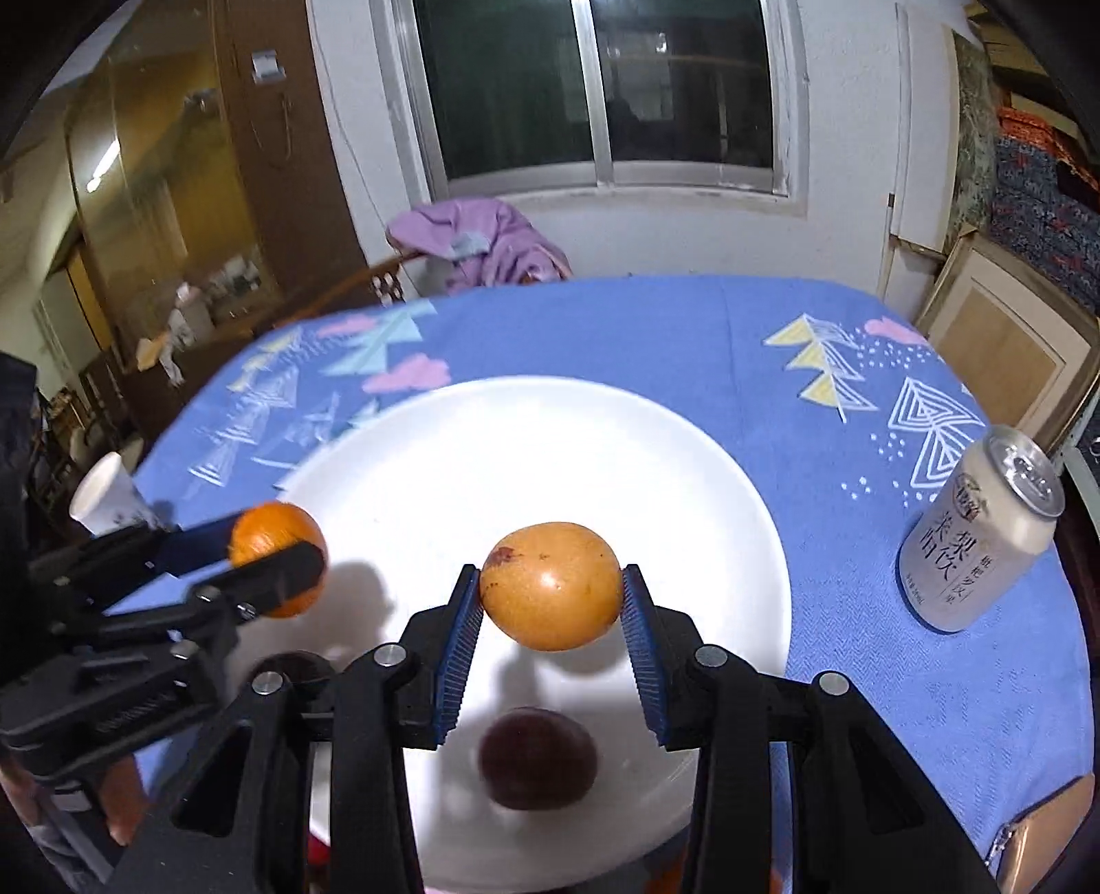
The orange-yellow fruit @ (551, 582) — how wide is it in reality? Answer in millimeters. Tell me briefly.
=> Roughly 38 mm.
How far are the orange-yellow fruit @ (551, 582) and the dark brown fruit @ (536, 758) from each other? Answer in millimeters. Tell me briefly.
=> Straight line: 58 mm.
